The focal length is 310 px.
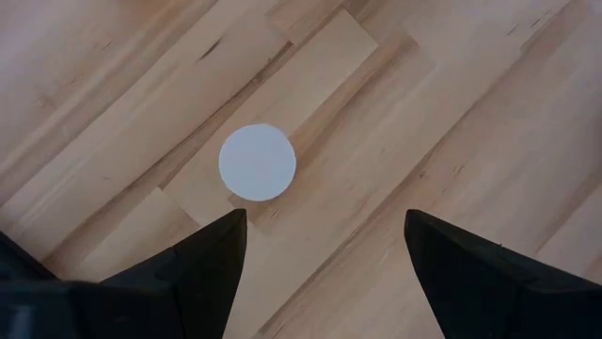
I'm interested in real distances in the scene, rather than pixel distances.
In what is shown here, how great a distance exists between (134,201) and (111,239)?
0.112 feet

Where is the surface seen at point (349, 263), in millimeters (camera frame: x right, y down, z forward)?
(39, 77, 258)

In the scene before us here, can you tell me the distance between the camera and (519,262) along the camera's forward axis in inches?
2.66

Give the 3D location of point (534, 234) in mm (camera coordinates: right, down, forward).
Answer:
(211, 57, 274)

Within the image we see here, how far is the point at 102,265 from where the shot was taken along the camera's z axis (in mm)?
236

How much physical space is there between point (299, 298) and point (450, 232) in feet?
0.642

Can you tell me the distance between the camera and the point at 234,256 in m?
0.091

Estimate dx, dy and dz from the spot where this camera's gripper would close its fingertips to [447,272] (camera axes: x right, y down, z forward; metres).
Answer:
(0.029, 0.008, -0.028)

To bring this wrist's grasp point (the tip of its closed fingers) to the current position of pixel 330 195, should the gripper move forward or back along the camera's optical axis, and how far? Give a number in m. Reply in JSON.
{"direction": "forward", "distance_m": 0.144}

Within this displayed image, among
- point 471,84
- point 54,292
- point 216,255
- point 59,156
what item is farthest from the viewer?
point 471,84

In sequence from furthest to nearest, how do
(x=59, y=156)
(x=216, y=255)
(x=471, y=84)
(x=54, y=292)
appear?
(x=471, y=84) > (x=59, y=156) > (x=216, y=255) > (x=54, y=292)

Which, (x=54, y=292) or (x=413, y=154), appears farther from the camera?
(x=413, y=154)

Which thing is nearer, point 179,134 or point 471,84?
point 179,134

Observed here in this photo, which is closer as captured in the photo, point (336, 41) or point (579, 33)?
point (336, 41)

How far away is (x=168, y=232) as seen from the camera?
24.0cm

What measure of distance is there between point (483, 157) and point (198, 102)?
246 mm

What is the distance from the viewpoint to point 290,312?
254mm

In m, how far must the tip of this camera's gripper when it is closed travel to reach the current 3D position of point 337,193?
0.145

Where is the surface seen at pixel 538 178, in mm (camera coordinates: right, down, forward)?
(213, 5, 272)

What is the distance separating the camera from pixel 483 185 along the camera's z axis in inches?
10.52

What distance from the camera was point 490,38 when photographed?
26.2 centimetres

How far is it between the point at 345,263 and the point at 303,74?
16.0 centimetres

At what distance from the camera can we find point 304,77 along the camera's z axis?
24.7cm

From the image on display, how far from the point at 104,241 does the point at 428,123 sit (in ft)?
0.917

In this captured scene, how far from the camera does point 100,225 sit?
0.234 m

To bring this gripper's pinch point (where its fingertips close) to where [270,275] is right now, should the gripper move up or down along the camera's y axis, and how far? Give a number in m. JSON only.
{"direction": "down", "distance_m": 0.066}

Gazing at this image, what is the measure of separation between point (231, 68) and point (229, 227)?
0.186 metres
